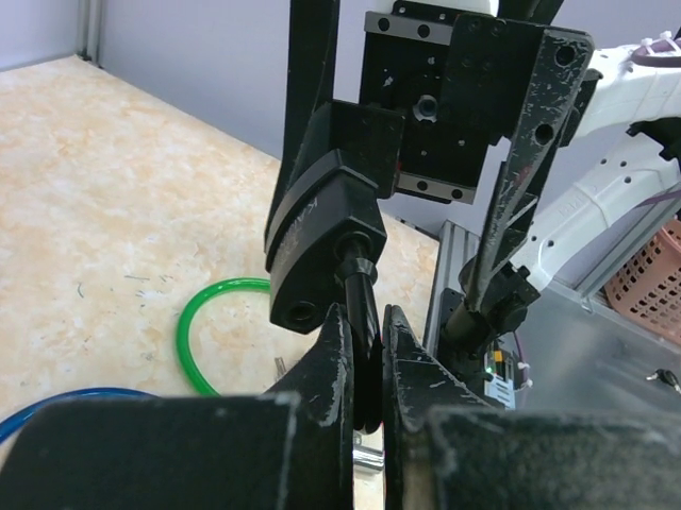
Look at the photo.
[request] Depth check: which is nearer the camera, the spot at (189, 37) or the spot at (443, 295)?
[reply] the spot at (443, 295)
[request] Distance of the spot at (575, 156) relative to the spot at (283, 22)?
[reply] 52.6cm
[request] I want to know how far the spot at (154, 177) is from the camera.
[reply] 64.2cm
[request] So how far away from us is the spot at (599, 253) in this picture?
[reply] 81.7cm
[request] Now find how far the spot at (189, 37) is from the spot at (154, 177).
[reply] 32.0cm
